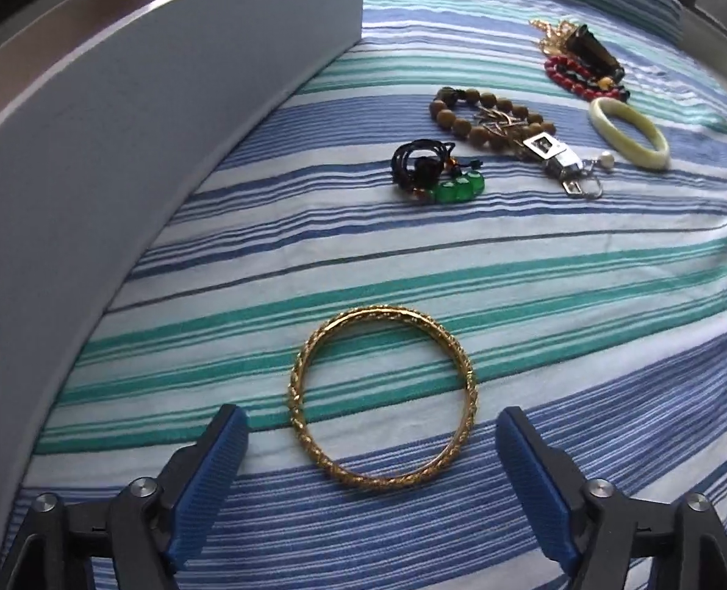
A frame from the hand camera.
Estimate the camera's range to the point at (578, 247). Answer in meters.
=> 0.165 meters
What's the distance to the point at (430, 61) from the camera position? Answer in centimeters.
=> 25.1 centimeters
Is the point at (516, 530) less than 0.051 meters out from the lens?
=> no
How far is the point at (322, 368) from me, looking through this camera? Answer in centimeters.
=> 13.3 centimeters
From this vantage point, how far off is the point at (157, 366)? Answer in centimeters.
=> 13.0 centimeters
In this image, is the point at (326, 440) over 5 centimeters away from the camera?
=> yes
